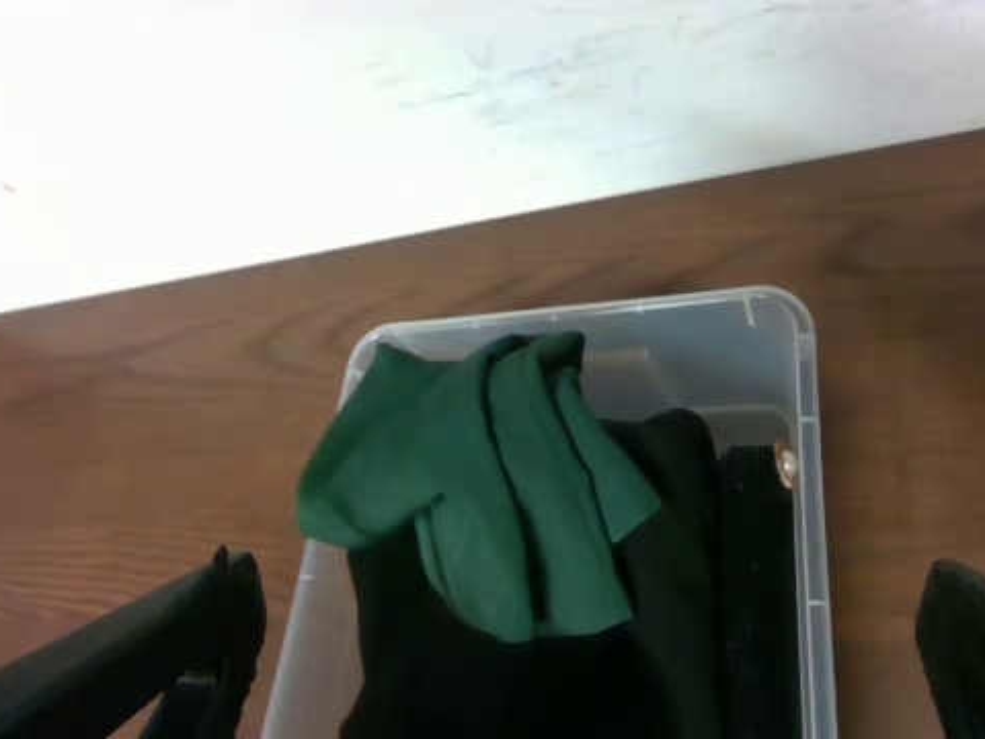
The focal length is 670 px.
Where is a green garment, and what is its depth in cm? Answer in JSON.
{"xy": [464, 448], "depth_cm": 32.3}
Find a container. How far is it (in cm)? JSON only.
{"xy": [706, 352], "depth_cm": 40.5}
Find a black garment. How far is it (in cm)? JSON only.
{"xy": [756, 534], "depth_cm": 31.3}
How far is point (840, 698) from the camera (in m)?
0.371
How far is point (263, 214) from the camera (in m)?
0.616
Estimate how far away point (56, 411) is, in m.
0.712
